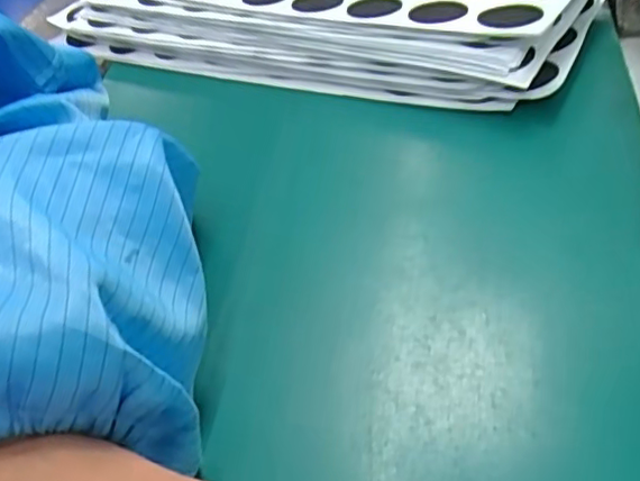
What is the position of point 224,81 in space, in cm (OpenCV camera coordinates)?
(-5.7, -9.4, 38.7)

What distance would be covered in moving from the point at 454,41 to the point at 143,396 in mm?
234

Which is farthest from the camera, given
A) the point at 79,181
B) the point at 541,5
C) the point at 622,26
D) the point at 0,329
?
the point at 622,26

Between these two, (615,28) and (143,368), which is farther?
(615,28)

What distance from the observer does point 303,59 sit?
36.7cm

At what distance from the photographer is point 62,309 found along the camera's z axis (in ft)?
0.52

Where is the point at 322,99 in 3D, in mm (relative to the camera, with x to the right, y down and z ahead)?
(1, -78, 365)

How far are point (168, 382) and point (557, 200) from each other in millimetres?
209

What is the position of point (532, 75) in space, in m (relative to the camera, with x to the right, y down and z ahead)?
(0.102, -0.079, 0.325)

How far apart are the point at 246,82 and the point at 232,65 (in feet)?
0.05

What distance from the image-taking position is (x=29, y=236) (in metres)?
0.18

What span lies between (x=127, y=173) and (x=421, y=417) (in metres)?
0.12

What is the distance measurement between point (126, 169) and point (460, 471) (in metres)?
0.14

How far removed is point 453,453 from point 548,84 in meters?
0.19

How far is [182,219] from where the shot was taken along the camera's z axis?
22.0 cm

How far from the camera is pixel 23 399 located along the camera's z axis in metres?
0.15

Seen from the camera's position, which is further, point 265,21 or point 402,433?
point 265,21

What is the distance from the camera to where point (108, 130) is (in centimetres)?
22.5

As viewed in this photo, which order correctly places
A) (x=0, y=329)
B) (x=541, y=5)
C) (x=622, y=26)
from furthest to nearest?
(x=622, y=26)
(x=541, y=5)
(x=0, y=329)

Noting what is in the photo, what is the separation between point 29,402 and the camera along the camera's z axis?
154mm

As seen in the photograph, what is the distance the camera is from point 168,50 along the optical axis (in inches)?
15.97

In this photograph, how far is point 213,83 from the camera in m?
0.39

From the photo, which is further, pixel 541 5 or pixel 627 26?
pixel 627 26
